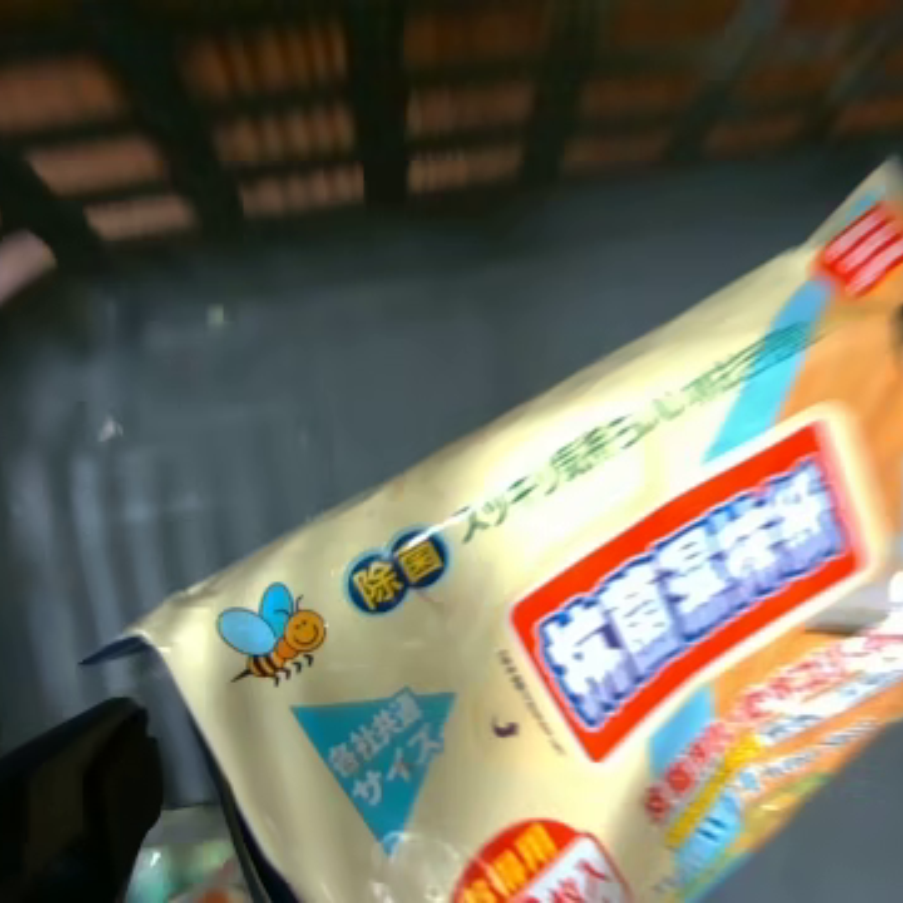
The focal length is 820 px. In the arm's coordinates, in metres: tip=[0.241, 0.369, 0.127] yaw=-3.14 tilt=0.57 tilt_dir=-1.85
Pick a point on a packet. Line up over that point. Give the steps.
Packet: pixel (540, 675)
Going straight down, the gripper lands at: (498, 651)
Gap right in the picture ≈ 0.009 m
Gap up in the picture ≈ -0.006 m
Picture right, in the arm's axes = (cos(yaw), sin(yaw)) = (cos(-3.14), sin(-3.14)) = (-1.000, -0.002)
Picture up, in the arm's axes = (-sin(yaw), cos(yaw)) = (0.002, -1.000)
Move = gap right * picture right + gap up * picture up = 0.009 * (-1.000, -0.002) + (-0.006) * (0.002, -1.000) = (-0.009, 0.006) m
Target = tip + move = (0.241, 0.369) + (-0.009, 0.006) = (0.232, 0.375) m
Distance to move = sqrt((-0.009)^2 + 0.006^2) = 0.011 m
Lined up to begin with (within 0.02 m)? 0.011 < 0.02, so yes
